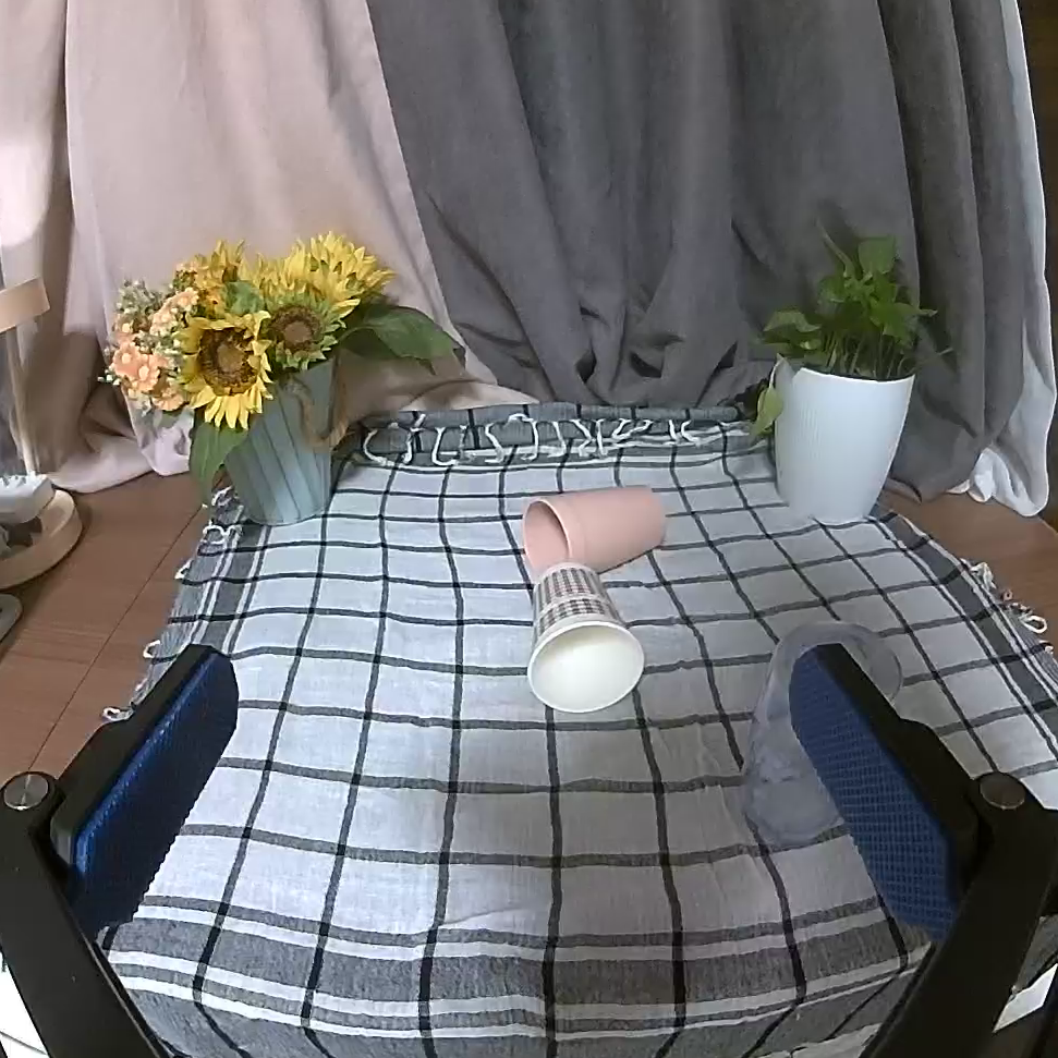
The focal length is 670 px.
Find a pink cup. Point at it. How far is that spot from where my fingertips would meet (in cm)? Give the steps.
Where the fingertips would meet: pixel (511, 636), depth: about 13.1 cm
Pink cup: pixel (596, 530), depth: about 52.8 cm
Forward = object depth - fingertip depth = 52.8 - 13.1 = 39.7 cm
Right of the fingertips: about 6.7 cm
Down from the fingertips: about 2.0 cm
Total distance = sqrt(forward^2 + right^2 + down^2) = sqrt(39.7^2 + 6.7^2 + 2.0^2) = 40.3 cm
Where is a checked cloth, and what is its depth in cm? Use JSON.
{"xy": [421, 874], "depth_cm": 30.9}
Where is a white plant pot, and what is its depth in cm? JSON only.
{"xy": [838, 432], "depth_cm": 56.3}
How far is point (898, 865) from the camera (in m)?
0.065
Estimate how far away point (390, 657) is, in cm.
46.8
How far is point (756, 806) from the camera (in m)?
0.324
